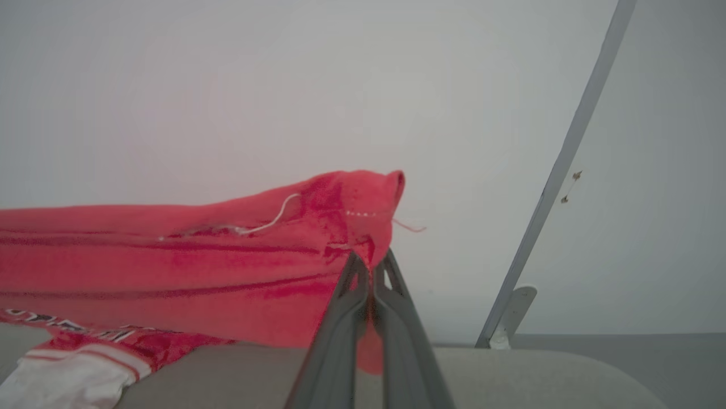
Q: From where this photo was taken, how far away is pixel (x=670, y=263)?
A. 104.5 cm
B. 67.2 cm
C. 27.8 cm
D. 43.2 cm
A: D
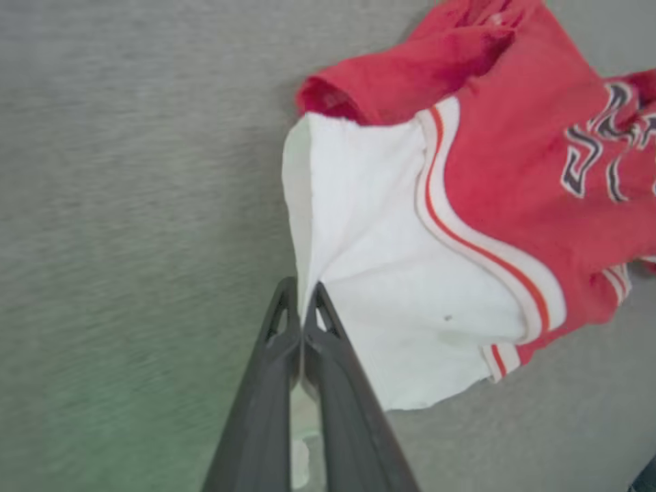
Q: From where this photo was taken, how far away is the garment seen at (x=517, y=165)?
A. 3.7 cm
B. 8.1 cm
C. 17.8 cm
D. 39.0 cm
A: C
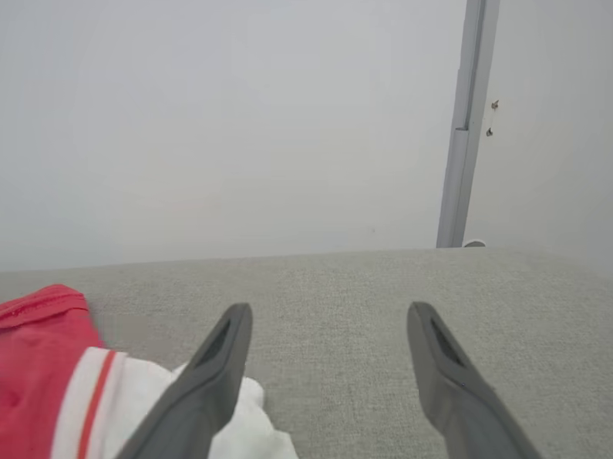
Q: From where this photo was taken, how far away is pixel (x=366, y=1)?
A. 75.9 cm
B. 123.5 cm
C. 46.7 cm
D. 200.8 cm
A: C
